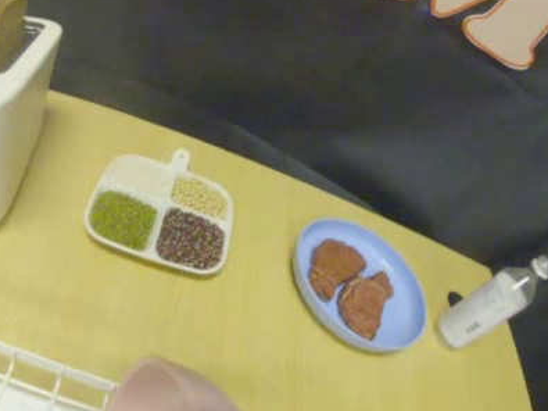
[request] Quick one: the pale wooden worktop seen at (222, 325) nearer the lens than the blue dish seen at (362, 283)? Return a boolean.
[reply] true
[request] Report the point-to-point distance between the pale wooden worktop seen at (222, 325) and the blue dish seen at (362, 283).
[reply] 20.5 cm
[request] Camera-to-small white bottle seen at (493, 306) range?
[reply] 51.1 cm
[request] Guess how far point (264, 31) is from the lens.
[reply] 65.3 cm
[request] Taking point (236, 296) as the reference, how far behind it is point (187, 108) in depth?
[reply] 28.8 cm
